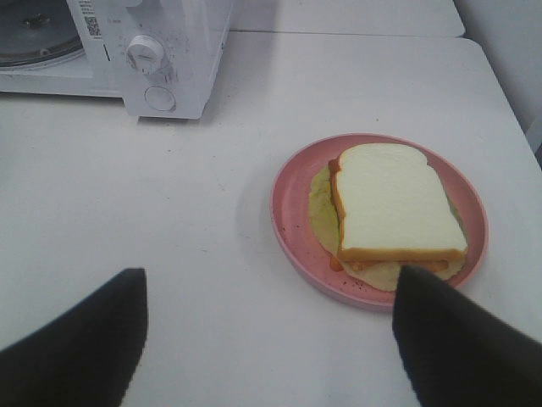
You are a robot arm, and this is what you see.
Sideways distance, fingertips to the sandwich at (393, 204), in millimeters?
Best guess: 118 millimeters right.
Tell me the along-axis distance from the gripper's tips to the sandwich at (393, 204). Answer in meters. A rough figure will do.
About 0.26 meters along the axis.
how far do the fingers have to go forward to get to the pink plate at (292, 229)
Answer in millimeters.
283 millimeters in the pointing direction.
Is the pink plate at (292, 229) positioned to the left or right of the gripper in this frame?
Right, that's it.
